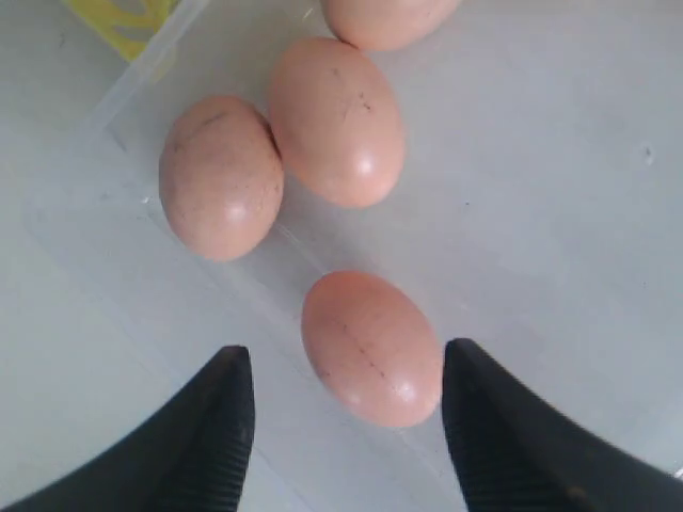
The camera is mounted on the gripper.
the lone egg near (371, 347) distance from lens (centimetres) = 17
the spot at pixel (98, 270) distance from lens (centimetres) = 23
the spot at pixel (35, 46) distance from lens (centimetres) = 22
